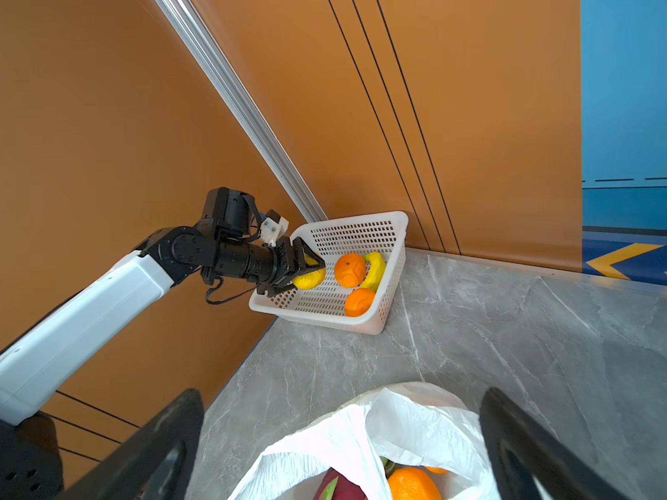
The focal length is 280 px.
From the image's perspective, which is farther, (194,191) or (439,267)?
(194,191)

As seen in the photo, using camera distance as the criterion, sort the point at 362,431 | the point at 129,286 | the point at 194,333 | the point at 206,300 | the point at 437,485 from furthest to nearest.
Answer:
the point at 194,333 > the point at 206,300 > the point at 437,485 > the point at 129,286 > the point at 362,431

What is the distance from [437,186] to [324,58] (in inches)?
11.24

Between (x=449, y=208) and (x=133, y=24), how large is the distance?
0.685 m

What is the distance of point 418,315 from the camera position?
0.535 meters

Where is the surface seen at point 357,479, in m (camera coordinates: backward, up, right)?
(-0.214, -0.161, 0.018)

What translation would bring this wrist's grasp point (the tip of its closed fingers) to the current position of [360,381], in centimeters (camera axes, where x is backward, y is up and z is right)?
(-41.2, -17.3, 4.7)

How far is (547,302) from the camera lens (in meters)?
0.433

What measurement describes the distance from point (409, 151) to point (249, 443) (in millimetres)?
588

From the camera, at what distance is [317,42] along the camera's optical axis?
451mm

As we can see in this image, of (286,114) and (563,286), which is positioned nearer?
(563,286)

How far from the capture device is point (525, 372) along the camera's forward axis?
0.389 m

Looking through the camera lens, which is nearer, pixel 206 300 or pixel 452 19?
pixel 452 19

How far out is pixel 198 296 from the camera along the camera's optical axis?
26.19 inches

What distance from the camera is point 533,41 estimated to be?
294 mm

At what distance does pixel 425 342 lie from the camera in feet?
1.617

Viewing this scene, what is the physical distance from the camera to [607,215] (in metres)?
0.374

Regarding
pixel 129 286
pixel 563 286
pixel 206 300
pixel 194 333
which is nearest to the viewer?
pixel 129 286

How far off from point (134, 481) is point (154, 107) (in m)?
0.673

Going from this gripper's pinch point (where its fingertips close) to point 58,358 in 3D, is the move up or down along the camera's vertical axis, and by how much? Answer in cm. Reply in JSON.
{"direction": "down", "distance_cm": 5.0}

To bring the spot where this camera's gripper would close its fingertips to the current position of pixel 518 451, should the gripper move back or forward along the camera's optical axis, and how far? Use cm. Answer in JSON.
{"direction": "back", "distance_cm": 2.1}

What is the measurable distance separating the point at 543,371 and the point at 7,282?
82.9 centimetres

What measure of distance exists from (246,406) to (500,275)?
56.3 cm

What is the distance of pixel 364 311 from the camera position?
515mm

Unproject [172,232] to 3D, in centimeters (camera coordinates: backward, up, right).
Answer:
(-35.2, 2.0, -19.8)

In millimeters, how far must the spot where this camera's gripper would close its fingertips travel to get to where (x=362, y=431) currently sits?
144

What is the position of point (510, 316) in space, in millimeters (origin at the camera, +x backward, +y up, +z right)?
(-449, -100, 287)
